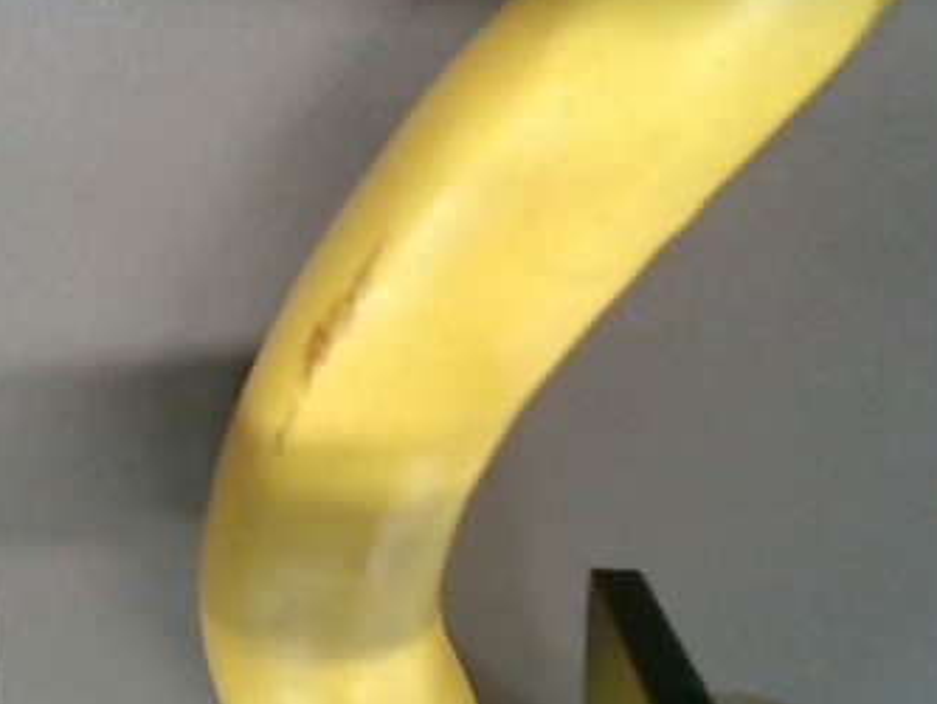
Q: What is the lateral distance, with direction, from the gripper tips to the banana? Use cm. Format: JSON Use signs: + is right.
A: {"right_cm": 3.8}
